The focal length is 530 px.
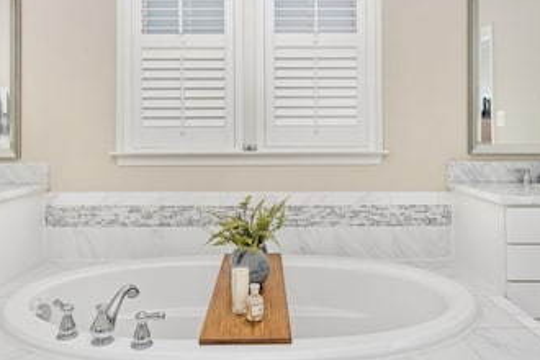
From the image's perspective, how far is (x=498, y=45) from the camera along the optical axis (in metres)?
2.67

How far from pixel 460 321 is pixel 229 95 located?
4.95 ft

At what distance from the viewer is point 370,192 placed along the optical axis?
2714 mm

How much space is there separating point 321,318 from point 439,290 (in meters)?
0.57

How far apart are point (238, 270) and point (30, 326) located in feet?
2.13

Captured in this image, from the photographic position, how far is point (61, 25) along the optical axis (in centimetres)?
259

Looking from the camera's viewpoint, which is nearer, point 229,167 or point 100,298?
point 100,298

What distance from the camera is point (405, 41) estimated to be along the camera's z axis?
2665 millimetres

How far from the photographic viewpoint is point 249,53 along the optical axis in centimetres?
261

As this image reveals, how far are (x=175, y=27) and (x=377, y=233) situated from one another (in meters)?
1.45

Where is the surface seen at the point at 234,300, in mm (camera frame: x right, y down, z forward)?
(-116, 385, 1726)

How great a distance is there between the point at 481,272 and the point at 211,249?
1261 mm

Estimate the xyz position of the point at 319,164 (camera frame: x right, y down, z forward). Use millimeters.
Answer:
(250, -84, 2695)

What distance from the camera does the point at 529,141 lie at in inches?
108

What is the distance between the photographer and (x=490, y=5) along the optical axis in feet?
8.73

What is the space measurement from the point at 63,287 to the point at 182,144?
35.0 inches

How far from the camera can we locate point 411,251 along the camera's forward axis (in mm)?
2706

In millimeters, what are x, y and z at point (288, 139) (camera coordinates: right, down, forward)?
(92, -207, 2662)

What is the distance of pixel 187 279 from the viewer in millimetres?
2443

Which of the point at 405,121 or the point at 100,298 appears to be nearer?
the point at 100,298
